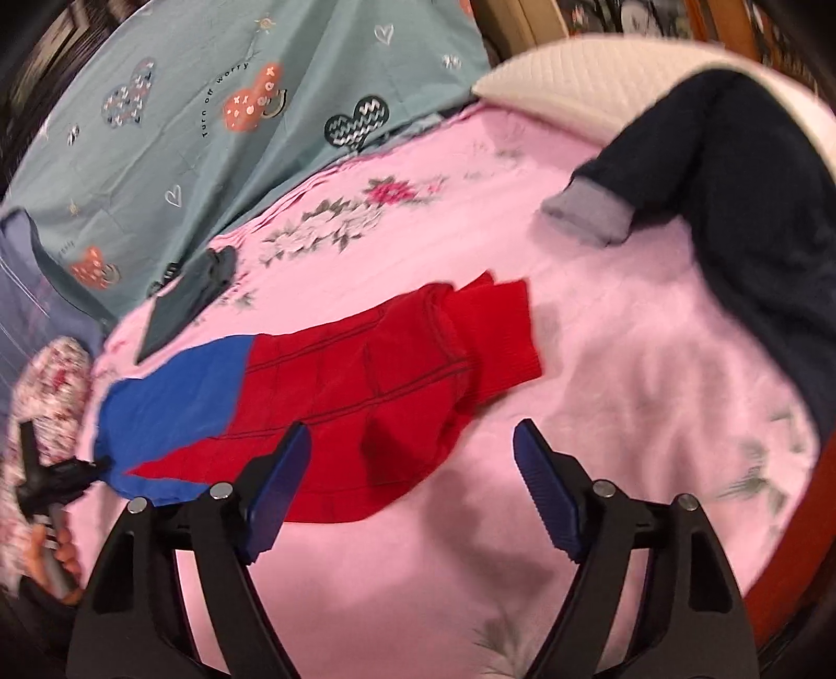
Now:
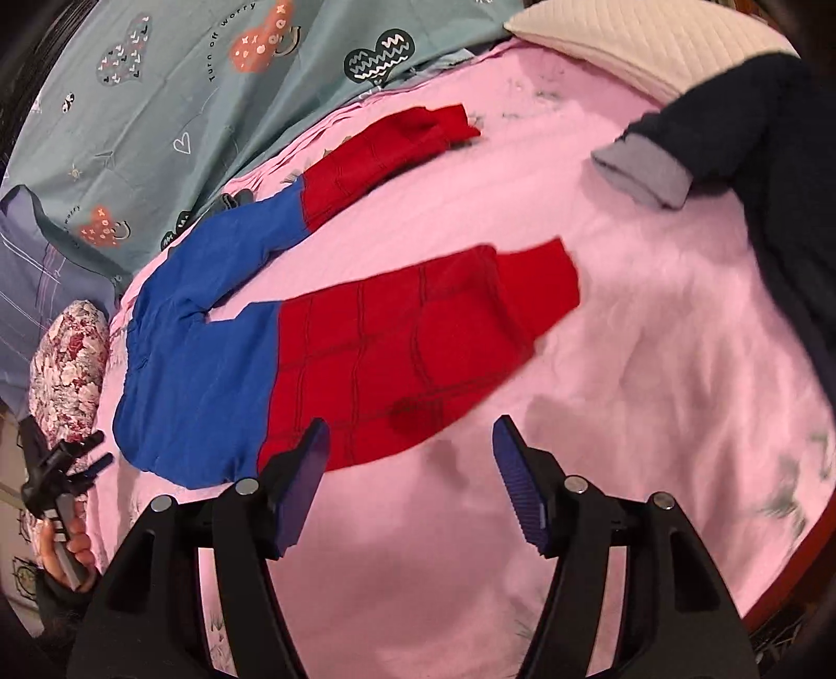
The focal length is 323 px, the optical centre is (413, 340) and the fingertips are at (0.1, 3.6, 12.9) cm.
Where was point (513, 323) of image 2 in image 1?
[462, 357]
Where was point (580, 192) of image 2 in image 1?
[529, 240]
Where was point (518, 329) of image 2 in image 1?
[465, 358]
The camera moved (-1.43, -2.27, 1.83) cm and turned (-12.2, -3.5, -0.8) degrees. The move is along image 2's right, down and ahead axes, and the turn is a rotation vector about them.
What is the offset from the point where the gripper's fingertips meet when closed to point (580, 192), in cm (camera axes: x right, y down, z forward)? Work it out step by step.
Same point in image 1: (529, 240)
Lens distortion: too large to triangulate
Depth by eye ≈ 22.0 cm
Right of the camera ≈ 13.8 cm
Down from the camera ≈ -12.2 cm
From the fingertips = (right, down, depth) - fingertips = (13.8, -12.2, 22.0) - (0.1, 3.6, 12.9) = (13.7, -15.8, 9.1) cm
Between the fingers? no
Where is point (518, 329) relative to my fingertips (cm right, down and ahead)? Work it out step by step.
Same point in image 1: (465, 358)
Lens distortion: small
Corrected for the turn = (465, 358) rotated by (12.2, 3.5, 0.8) degrees = (486, 289)
Parallax in y = 289 - 329 = -40 px
Pixels from centre = 289 - 340 = -51 px
Depth = (focal length · move down - pixels from centre · move ahead) / parallax = (323 · (-2.27) - (-51) · 1.83) / (-40) = (-733.21 - (-93.33)) / (-40) = -639.88 / (-40) = 16.0 cm
Right of the camera ≈ 5.4 cm
Down from the camera ≈ -0.6 cm
From the fingertips = (right, down, depth) - fingertips = (5.4, -0.6, 16.0) - (0.1, 3.6, 12.9) = (5.3, -4.2, 3.1) cm
Between the fingers? no
